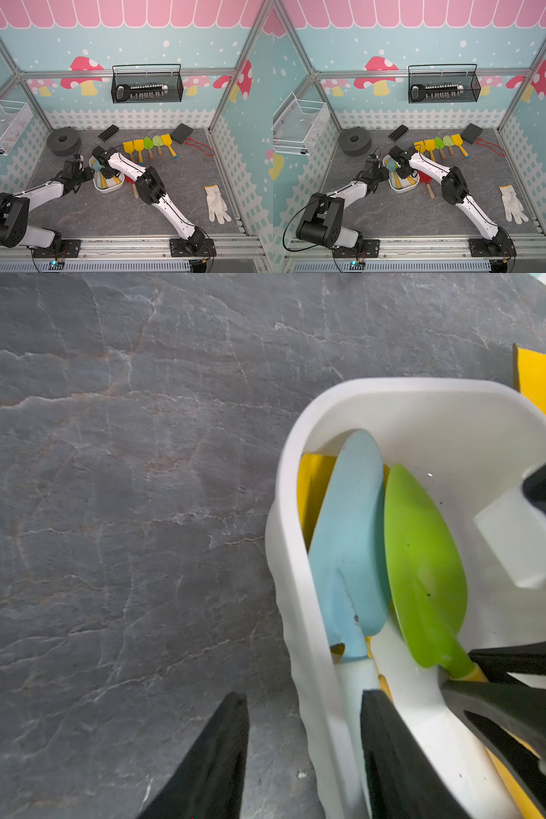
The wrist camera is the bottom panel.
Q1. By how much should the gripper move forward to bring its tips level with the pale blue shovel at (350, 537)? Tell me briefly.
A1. Approx. 6.8 cm.

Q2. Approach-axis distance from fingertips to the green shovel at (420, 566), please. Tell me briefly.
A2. About 8.7 cm along the axis.

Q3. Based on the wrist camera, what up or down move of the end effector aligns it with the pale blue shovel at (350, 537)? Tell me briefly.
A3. Moving 2.3 cm up aligns it.

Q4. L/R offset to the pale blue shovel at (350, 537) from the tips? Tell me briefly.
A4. Probably 2.6 cm to the right.

